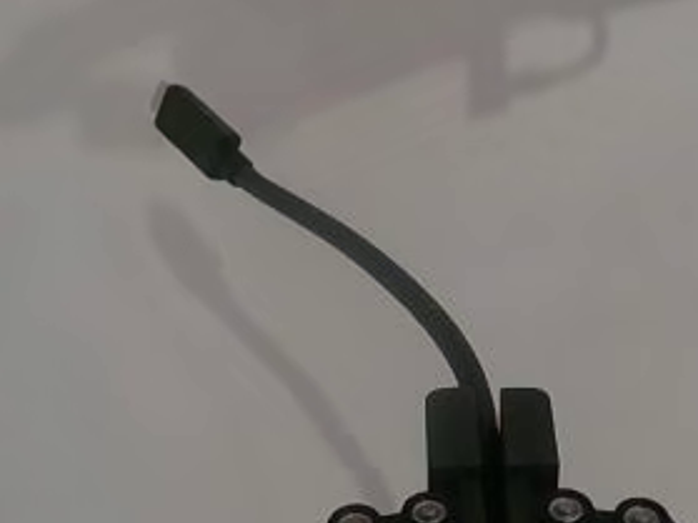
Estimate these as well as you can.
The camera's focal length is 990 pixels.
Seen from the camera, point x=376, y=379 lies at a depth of 9.7 in.
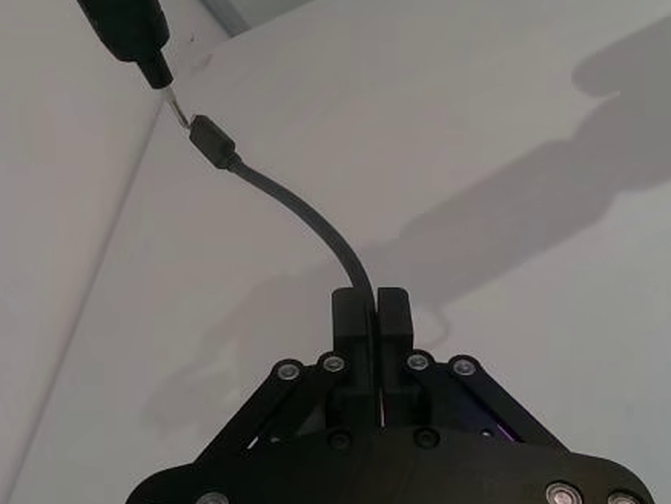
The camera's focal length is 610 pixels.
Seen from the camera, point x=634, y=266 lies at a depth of 11.6 in.
